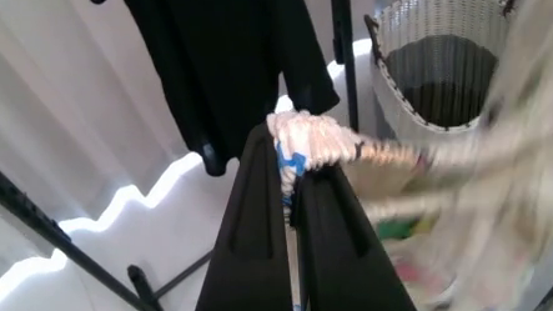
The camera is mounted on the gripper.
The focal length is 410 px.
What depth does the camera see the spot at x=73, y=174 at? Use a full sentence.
Measured from the camera, the spot at x=73, y=174 is 1.135m away.

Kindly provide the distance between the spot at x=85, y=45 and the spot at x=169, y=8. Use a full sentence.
As the crow flies, the spot at x=85, y=45 to the spot at x=169, y=8 is 0.453m.

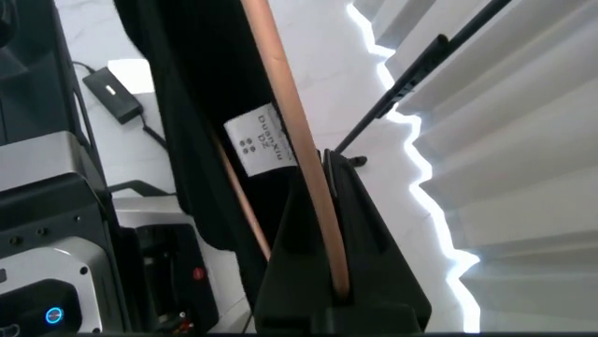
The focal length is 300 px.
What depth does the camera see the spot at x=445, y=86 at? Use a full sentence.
Measured from the camera, the spot at x=445, y=86 is 1.114m away.

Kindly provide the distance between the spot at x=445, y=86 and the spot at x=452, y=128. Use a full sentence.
As the crow flies, the spot at x=445, y=86 to the spot at x=452, y=128 is 0.160m.

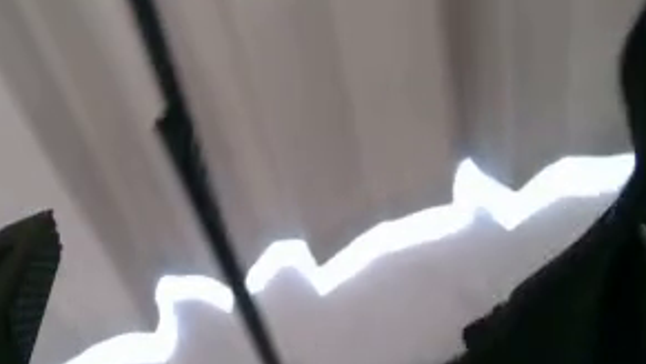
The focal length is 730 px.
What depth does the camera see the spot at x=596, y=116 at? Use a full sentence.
Measured from the camera, the spot at x=596, y=116 is 1.443m away.

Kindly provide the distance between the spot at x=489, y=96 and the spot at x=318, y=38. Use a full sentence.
As the crow flies, the spot at x=489, y=96 to the spot at x=318, y=38 is 0.361m.

